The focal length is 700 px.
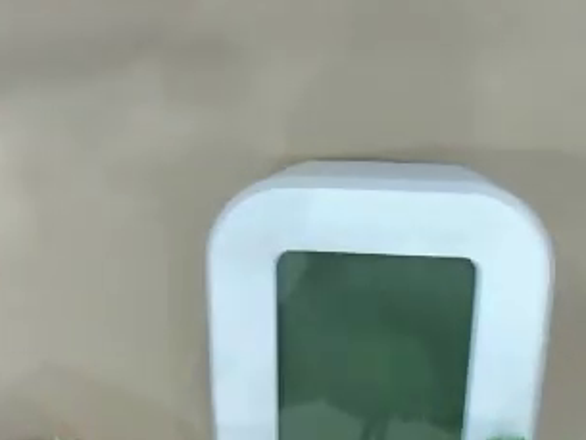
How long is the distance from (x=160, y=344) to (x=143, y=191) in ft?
0.148

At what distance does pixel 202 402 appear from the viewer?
0.200m

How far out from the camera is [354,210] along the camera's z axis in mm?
135

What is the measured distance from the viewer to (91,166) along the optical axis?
190mm

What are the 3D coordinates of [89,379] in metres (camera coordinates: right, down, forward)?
(-0.063, 0.048, 0.204)

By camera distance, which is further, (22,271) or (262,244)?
(22,271)

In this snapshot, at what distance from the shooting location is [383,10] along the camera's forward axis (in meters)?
0.172

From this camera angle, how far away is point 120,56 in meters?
0.183

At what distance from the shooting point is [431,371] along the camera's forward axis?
0.139 m

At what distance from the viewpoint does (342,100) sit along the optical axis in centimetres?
17.7

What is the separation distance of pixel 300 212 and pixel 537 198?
74 mm

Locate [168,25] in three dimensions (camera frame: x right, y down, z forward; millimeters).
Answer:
(-33, -52, 180)

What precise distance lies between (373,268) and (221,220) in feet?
0.105

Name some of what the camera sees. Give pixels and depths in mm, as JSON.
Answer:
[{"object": "digital clock", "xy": [381, 414], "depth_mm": 142}]

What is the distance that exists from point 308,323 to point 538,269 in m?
0.048

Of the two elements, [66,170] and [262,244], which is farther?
[66,170]

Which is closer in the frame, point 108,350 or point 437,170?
point 437,170

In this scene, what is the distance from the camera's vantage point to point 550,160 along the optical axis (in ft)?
0.567
